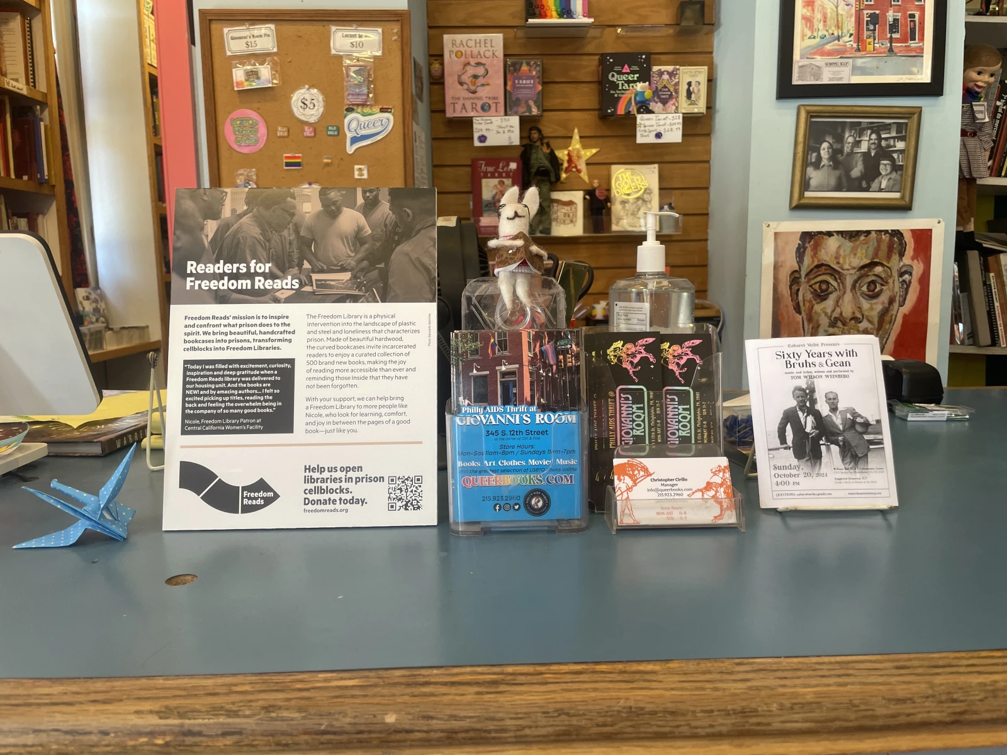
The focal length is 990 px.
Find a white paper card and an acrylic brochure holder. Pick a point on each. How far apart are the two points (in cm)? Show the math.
White paper card: at (820, 422), depth: about 80.3 cm
Acrylic brochure holder: at (517, 416), depth: about 75.3 cm
Gap in the image plane: about 24.5 cm
Depth gap = 80.3 - 75.3 = 5.0 cm
Straight-line distance = sqrt(gap in the image plane^2 + depth gap^2) = sqrt(24.5^2 + 5.0^2) = 25.0 cm
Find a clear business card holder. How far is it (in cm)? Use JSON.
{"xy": [679, 433], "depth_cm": 79.5}
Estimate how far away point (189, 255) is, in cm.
80.8
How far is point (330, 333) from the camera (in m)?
0.799
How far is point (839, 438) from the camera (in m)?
0.796
